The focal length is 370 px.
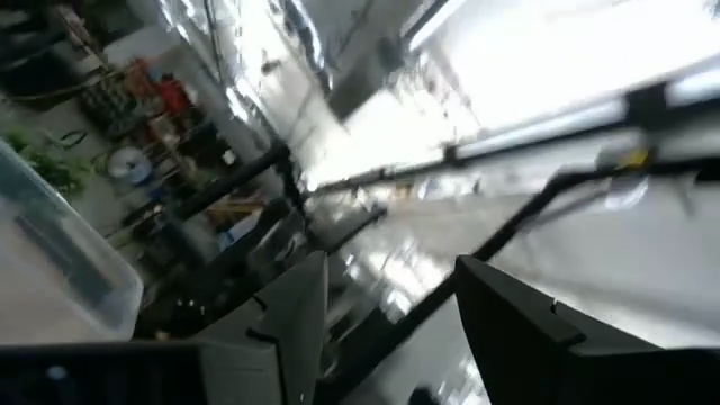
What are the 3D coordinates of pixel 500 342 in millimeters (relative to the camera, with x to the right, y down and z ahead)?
(30, 30, 79)

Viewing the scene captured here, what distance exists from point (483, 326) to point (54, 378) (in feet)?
0.26

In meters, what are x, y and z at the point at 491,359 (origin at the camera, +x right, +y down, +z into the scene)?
(0.029, 0.035, 0.083)

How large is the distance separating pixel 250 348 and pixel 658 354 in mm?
53

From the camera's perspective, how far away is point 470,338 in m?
0.09

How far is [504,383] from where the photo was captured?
0.08 meters

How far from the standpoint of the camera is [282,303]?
0.07 meters

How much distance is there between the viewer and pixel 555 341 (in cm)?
6.1

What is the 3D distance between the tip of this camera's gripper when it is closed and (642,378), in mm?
69

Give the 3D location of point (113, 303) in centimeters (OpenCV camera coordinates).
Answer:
(-25.2, 9.8, 36.4)

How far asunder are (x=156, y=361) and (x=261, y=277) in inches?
21.67

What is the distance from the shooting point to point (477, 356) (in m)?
0.09

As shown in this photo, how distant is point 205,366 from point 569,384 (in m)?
0.06

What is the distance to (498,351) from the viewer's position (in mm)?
80

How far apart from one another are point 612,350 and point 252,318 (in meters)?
0.06

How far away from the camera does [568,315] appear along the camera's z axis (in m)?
0.07

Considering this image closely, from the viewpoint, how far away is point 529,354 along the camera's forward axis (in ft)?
0.23

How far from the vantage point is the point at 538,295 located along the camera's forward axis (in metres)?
0.08
